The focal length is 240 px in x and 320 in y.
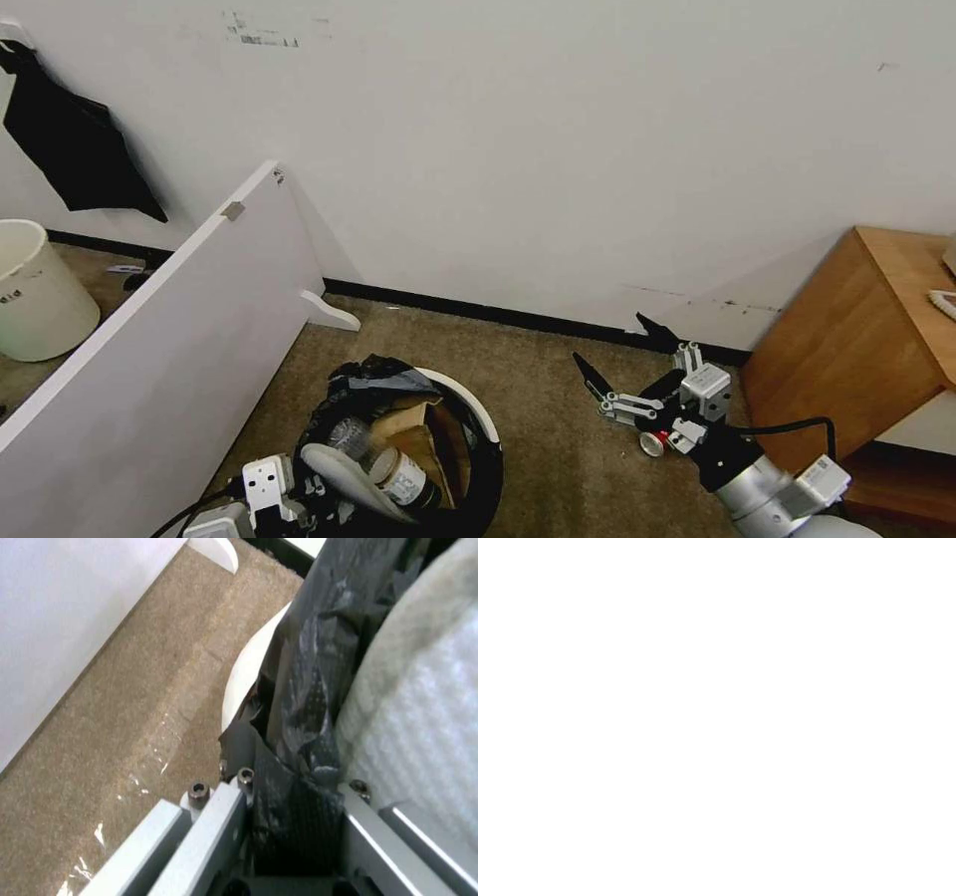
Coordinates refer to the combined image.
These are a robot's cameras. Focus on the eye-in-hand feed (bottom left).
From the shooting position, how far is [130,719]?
1.416 ft

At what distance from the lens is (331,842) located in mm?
82

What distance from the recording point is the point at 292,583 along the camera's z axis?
0.620m

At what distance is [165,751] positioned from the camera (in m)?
0.421

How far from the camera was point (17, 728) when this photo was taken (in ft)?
1.161

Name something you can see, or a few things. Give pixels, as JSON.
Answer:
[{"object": "slipper", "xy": [423, 711]}, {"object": "crinkly black bag", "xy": [309, 687]}]

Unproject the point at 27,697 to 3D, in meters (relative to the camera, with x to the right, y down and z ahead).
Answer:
(-0.305, -0.022, 0.350)

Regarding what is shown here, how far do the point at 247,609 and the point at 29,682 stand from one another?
41.7cm

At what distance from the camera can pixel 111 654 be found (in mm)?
467

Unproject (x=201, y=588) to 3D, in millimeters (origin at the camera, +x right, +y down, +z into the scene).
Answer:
(-84, -224, 561)

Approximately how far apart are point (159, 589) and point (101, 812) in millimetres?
364

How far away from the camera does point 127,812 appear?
380mm

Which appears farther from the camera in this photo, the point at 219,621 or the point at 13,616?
the point at 219,621

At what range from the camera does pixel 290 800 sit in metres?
0.081

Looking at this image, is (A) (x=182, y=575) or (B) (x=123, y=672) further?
(A) (x=182, y=575)

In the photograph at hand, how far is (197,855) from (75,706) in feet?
1.480

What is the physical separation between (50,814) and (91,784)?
61 mm
